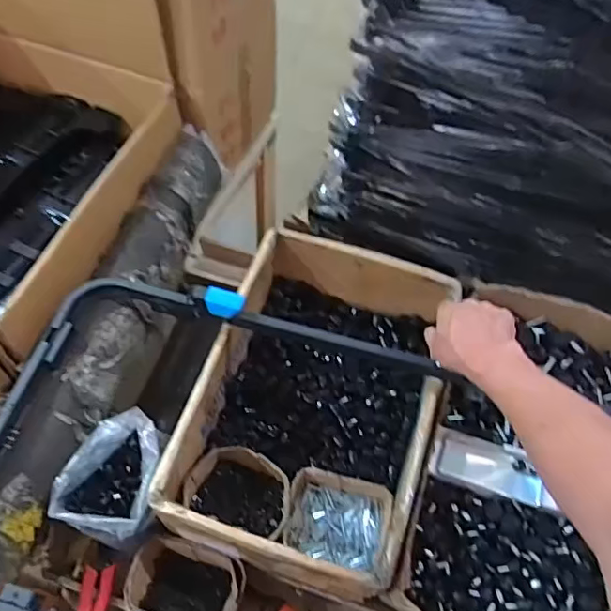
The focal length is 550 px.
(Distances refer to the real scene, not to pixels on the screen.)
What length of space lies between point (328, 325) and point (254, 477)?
1.065ft

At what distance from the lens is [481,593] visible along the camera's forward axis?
752 mm

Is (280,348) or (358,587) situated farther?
(280,348)

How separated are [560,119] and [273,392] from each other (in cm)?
102.5

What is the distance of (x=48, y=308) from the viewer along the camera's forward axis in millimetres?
842

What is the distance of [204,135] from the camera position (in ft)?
3.70

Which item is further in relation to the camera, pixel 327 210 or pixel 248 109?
pixel 327 210

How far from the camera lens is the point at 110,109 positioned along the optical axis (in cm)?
120.0

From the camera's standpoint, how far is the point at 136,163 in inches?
39.39

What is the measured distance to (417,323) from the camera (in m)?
1.01

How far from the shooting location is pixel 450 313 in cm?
69.4

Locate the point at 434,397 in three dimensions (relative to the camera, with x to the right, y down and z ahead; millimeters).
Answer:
(191, 142, 815)

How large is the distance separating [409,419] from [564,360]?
31.2 centimetres

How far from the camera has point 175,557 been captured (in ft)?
2.73

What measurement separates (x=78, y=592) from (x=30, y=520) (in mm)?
178

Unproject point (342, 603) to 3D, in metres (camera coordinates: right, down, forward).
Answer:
(0.060, 0.481, 0.819)

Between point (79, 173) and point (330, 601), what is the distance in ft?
3.06

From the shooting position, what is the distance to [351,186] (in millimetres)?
1841

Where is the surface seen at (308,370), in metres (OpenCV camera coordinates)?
(0.004, 0.126, 1.004)

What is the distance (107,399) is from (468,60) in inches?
46.32

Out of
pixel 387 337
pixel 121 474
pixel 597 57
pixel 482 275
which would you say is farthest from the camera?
pixel 482 275

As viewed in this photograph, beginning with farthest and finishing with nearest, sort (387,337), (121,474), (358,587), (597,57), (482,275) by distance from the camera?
(482,275), (597,57), (387,337), (121,474), (358,587)

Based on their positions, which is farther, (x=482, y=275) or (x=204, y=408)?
(x=482, y=275)
